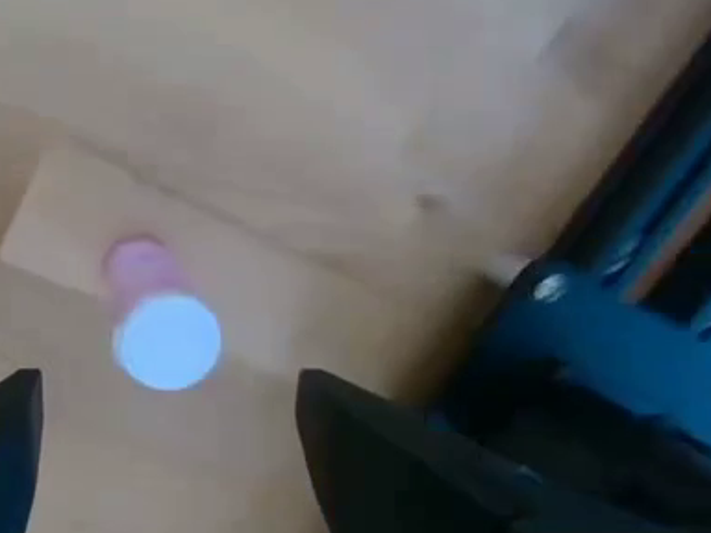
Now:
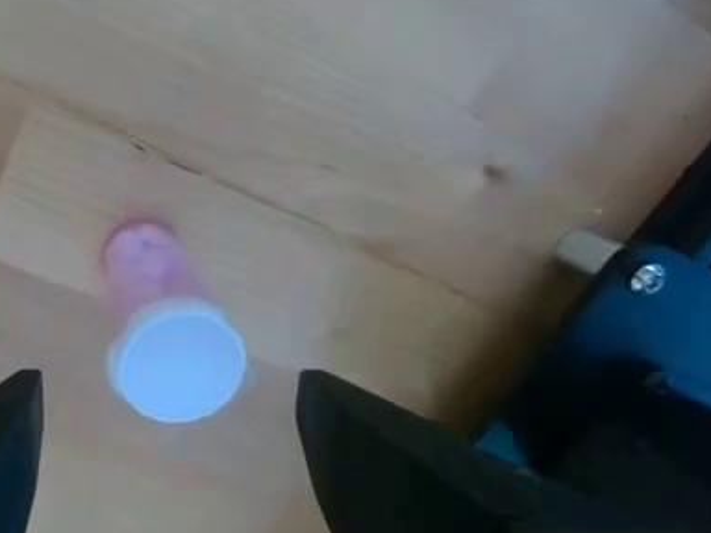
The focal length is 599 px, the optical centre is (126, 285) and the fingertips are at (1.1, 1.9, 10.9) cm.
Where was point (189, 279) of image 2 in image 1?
[178, 280]
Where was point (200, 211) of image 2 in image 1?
[187, 230]
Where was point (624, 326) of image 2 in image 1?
[534, 329]
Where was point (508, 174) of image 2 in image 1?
[437, 204]
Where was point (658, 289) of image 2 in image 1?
[555, 299]
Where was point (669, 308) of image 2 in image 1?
[568, 314]
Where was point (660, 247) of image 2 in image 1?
[560, 264]
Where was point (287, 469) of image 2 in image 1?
[265, 454]
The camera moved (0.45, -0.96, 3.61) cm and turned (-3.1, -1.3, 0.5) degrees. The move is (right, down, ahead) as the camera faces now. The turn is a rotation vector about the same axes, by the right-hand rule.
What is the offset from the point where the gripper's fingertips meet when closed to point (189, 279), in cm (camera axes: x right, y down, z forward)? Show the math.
Match in image 1: (178, 280)
Lens distortion: small
Without the rotation = (178, 280) rotated by (3.1, 1.3, -0.5) degrees = (192, 247)
Parallax in y = 247 − 279 = -32 px
Pixels from centre = 247 − 285 = -38 px
Depth = (focal length × move down − pixels from centre × move ahead) / parallax = (599 × (-0.96) − (-38) × 3.61) / (-32) = (-575.04 − (-137.18)) / (-32) = -437.86 / (-32) = 13.7 cm
Right of the camera = (x − centre x) × depth / focal length = (189 − 126) × 13.7 / 599 = 1.4 cm
Down from the camera = (y − centre y) × depth / focal length = (279 − 285) × 13.7 / 599 = -0.1 cm
Offset = (right, down, depth) − fingertips = (1.4, -0.1, 13.7) − (1.1, 1.9, 10.9) = (0.3, -2.0, 2.8) cm
Is that point where the fingertips would close? no
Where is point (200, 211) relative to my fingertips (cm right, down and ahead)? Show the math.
Match in image 1: (187, 230)
Lens distortion: small
Without the rotation = (187, 230) rotated by (3.1, 1.3, -0.5) degrees = (201, 196)
Parallax in y = 196 − 211 = -15 px
Pixels from centre = 196 − 285 = -89 px
Depth = (focal length × move down − pixels from centre × move ahead) / parallax = (599 × (-0.96) − (-89) × 3.61) / (-15) = (-575.04 − (-321.29)) / (-15) = -253.75 / (-15) = 16.9 cm
Right of the camera = (x − centre x) × depth / focal length = (200 − 126) × 16.9 / 599 = 2.1 cm
Down from the camera = (y − centre y) × depth / focal length = (211 − 285) × 16.9 / 599 = -2.1 cm
Offset = (right, down, depth) − fingertips = (2.1, -2.1, 16.9) − (1.1, 1.9, 10.9) = (1.0, -4.0, 6.0) cm
Is that point where the fingertips would close? no
